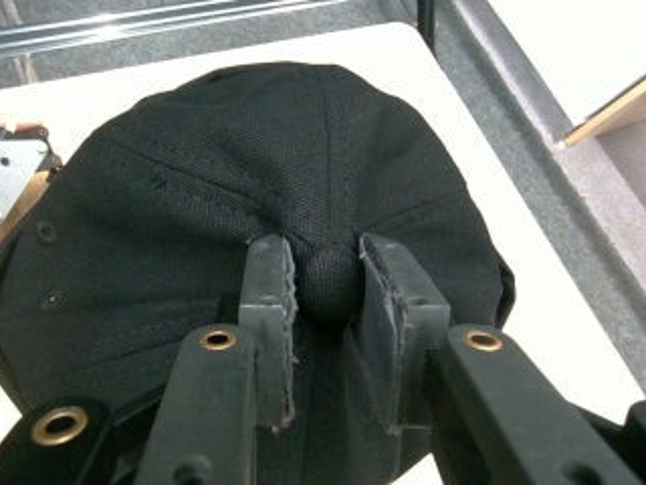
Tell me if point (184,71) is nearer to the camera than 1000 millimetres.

Yes

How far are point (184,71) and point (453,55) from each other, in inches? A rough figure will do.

51

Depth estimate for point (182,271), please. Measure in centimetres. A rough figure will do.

12

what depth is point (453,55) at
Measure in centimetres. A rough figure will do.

150

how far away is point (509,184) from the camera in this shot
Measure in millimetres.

502

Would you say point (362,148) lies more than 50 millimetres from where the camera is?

Yes

